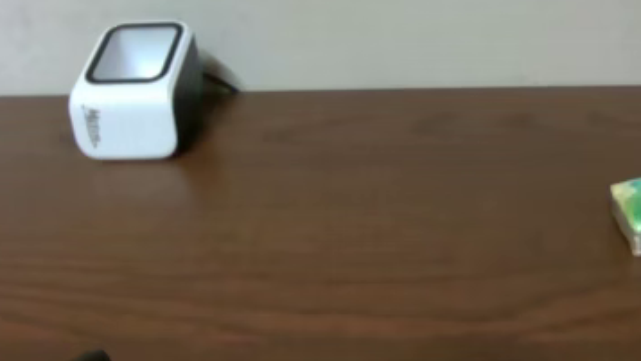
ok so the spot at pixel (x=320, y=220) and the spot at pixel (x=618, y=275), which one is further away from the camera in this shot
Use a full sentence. Of the spot at pixel (x=320, y=220) and the spot at pixel (x=618, y=275), the one farther from the camera is the spot at pixel (x=320, y=220).
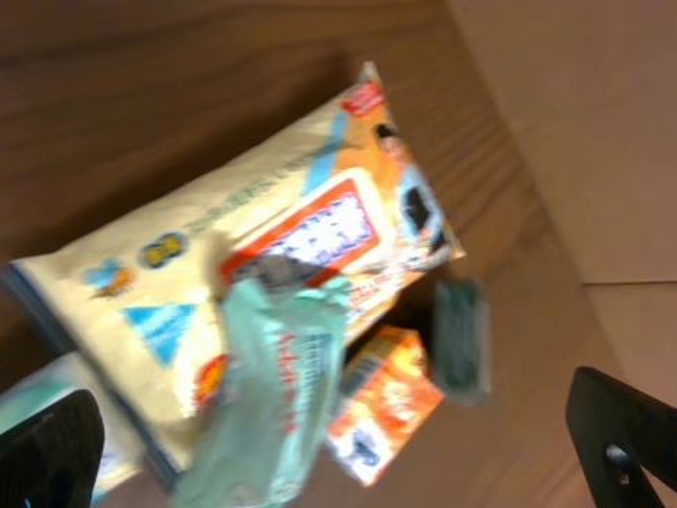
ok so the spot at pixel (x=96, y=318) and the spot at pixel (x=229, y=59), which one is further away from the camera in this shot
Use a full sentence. Of the spot at pixel (x=96, y=318) and the spot at pixel (x=229, y=59), the one farther from the camera is the spot at pixel (x=229, y=59).
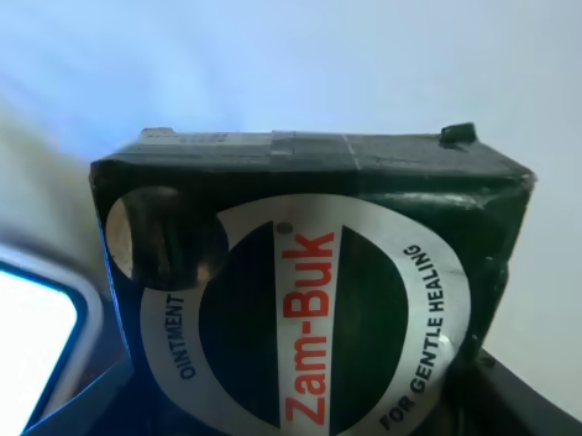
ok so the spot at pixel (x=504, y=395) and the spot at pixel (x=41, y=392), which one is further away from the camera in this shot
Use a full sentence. Of the spot at pixel (x=504, y=395) and the spot at pixel (x=41, y=392), the one farther from the camera is the spot at pixel (x=41, y=392).
